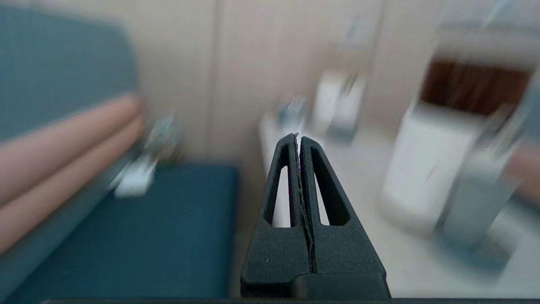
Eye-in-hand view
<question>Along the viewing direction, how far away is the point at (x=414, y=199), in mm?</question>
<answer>About 585mm.</answer>
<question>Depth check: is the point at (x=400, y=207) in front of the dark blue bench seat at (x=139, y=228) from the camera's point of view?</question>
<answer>Yes.</answer>
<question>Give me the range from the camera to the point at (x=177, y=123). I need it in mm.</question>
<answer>About 1474mm.</answer>
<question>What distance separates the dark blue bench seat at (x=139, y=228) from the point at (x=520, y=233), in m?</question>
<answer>About 1.075m.</answer>
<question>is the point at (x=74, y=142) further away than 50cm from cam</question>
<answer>Yes.</answer>
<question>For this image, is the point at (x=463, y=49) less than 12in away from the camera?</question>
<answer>No.</answer>
